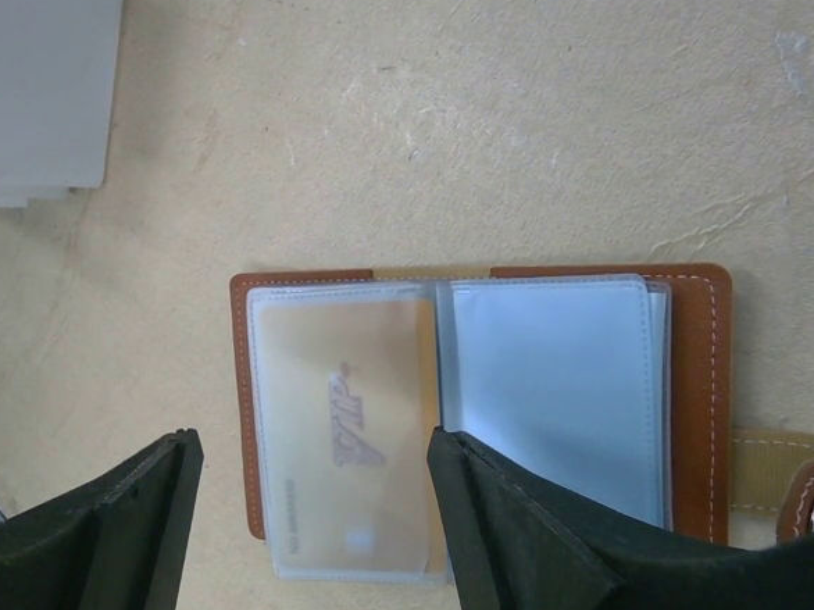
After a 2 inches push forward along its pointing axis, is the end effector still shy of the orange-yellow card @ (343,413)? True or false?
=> False.
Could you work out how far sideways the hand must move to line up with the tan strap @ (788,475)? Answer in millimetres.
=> 112 millimetres right.
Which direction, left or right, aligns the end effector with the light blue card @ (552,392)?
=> Right.
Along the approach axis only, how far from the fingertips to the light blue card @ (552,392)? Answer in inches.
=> Approximately 0.5 inches.
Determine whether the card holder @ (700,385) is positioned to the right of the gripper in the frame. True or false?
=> True.
